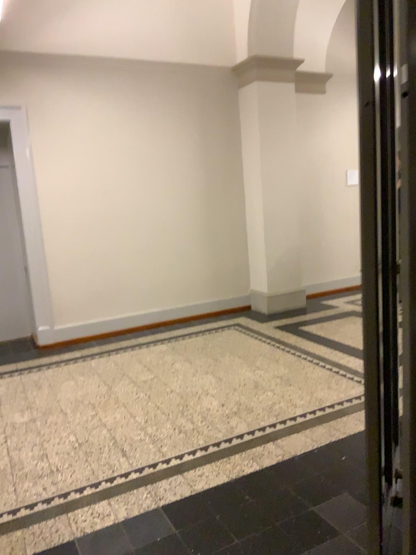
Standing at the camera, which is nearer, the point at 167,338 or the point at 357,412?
the point at 357,412

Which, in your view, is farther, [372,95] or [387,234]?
[387,234]

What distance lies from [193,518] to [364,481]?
2.74ft

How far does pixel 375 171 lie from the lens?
163 cm

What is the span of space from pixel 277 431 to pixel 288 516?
0.78 m

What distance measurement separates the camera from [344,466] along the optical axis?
2.42 metres

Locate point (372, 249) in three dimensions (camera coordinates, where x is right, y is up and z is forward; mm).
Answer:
(566, 75, 1576)

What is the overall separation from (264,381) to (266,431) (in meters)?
0.79

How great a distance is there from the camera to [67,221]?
498 centimetres

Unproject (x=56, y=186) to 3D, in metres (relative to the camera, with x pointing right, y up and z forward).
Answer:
(-1.62, 0.91, 4.96)

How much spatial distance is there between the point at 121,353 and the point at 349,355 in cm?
215

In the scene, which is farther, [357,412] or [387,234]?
[357,412]

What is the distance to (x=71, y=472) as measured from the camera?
8.34 ft

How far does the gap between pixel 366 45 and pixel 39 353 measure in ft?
14.1

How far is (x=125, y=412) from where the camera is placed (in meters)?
3.24

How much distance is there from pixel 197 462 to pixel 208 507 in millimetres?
404

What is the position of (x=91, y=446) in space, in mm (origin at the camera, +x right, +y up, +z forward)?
(-703, -1061, 2795)

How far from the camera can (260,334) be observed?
4.86m

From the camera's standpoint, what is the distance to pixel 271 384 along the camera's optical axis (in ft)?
11.7

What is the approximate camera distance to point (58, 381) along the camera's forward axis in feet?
12.8

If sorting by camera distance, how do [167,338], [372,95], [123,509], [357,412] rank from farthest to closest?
[167,338] > [357,412] > [123,509] > [372,95]

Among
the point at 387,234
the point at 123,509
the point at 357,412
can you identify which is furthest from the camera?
the point at 357,412

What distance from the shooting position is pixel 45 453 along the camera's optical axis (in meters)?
2.76
